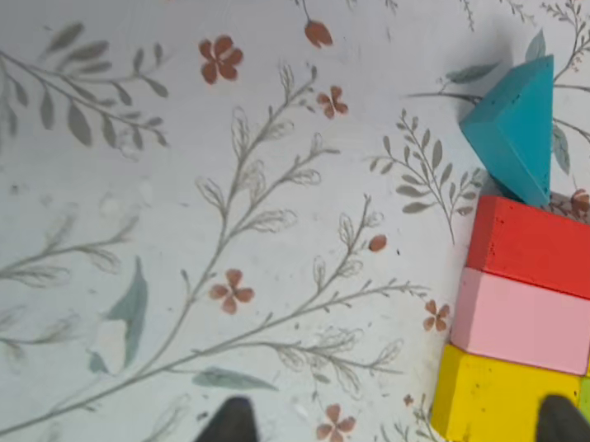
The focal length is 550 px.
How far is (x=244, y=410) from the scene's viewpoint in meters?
0.099

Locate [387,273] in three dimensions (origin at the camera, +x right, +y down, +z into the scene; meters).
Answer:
(0.038, 0.019, 0.227)

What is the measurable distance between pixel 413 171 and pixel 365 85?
39mm

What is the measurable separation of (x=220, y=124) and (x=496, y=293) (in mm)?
124

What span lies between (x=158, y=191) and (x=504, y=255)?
0.134 metres

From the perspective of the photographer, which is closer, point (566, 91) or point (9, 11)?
point (9, 11)

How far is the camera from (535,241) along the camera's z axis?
0.223m

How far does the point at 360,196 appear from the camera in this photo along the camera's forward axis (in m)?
0.222

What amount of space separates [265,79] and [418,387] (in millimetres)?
130

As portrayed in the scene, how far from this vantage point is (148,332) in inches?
8.30

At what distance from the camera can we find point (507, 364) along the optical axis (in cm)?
22.4

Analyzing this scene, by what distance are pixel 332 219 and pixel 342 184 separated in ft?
0.044

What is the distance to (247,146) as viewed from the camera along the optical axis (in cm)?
21.2

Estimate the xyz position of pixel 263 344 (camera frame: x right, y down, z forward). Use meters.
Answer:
(-0.009, 0.040, 0.219)

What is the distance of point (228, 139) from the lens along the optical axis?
211 millimetres

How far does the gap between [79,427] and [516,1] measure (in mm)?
227

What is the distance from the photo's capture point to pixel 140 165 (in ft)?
0.676

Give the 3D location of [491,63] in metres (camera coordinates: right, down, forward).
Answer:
(0.087, -0.065, 0.230)

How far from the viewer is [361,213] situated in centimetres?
22.3
